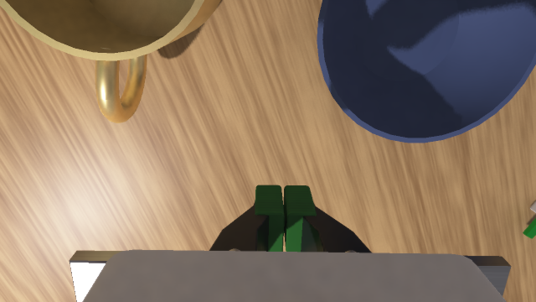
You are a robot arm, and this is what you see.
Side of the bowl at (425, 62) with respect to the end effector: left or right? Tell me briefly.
right
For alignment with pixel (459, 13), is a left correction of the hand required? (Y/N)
N
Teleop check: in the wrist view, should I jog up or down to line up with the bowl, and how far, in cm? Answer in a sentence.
Nudge it 4.9 centimeters up.
